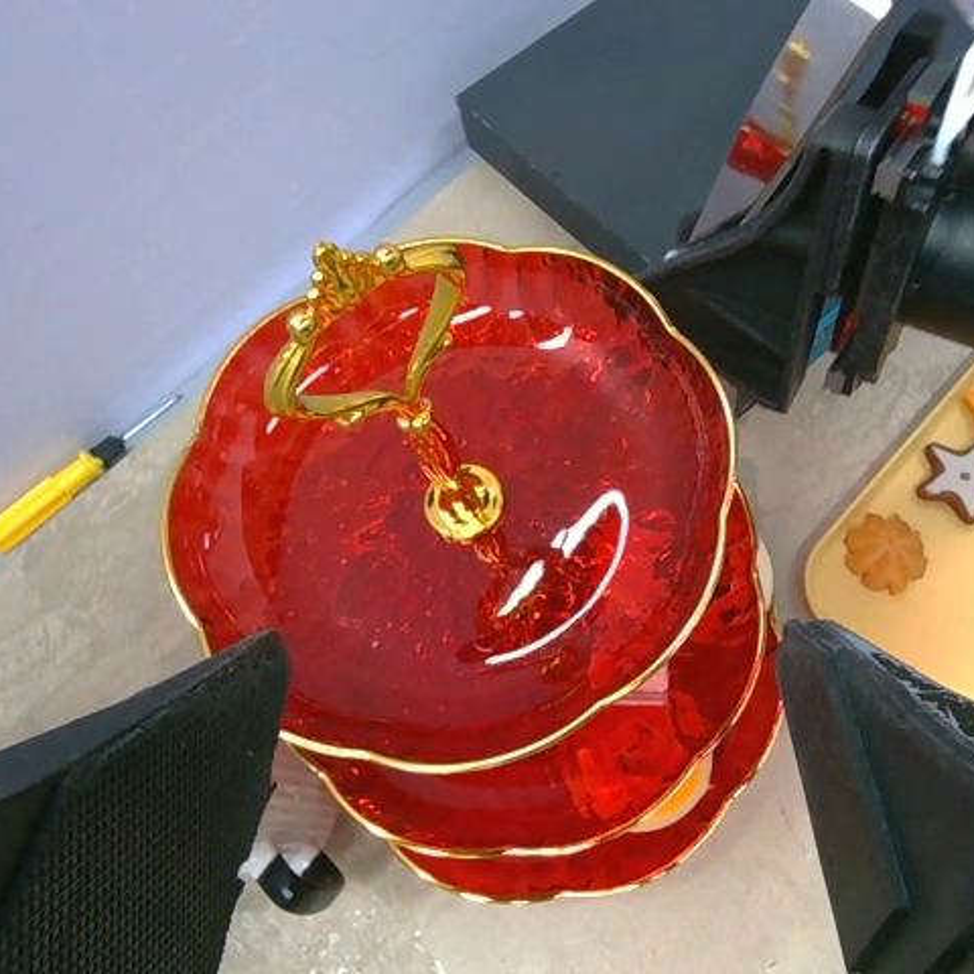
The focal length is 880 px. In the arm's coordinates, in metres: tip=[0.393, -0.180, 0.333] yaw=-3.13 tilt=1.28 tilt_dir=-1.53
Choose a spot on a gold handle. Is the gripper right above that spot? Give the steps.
Gold handle: pixel (463, 496)
Spot straight below the gripper: (590, 724)
Gap right in the image ~ -0.036 m
Gap up in the image ~ 0.063 m
Image right, in the arm's axes = (cos(yaw), sin(yaw)) = (cos(-3.13), sin(-3.13)) = (-1.000, -0.012)
Image up, in the arm's axes = (-sin(yaw), cos(yaw)) = (0.012, -1.000)
Move = gap right * image right + gap up * image up = -0.036 * (-1.000, -0.012) + 0.063 * (0.012, -1.000) = (0.037, -0.063) m
Goal = tip + move = (0.393, -0.180) + (0.037, -0.063) = (0.430, -0.243) m
Length of the move = sqrt(0.037**2 + (-0.063)**2) = 0.073 m
Lined up (within 0.02 m)? 0.073 >= 0.02, so no
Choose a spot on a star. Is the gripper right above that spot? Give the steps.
Star: pixel (964, 481)
Spot straight below the gripper: (590, 724)
Gap right in the image ~ 0.180 m
Gap up in the image ~ 0.169 m
Image right, in the arm's axes = (cos(yaw), sin(yaw)) = (cos(-3.13), sin(-3.13)) = (-1.000, -0.012)
Image up, in the arm's axes = (-sin(yaw), cos(yaw)) = (0.012, -1.000)
Move = gap right * image right + gap up * image up = 0.180 * (-1.000, -0.012) + 0.169 * (0.012, -1.000) = (-0.178, -0.171) m
Goal = tip + move = (0.393, -0.180) + (-0.178, -0.171) = (0.215, -0.351) m
Length of the move = sqrt((-0.178)**2 + (-0.171)**2) = 0.247 m
Lined up (within 0.02 m)? 0.247 >= 0.02, so no
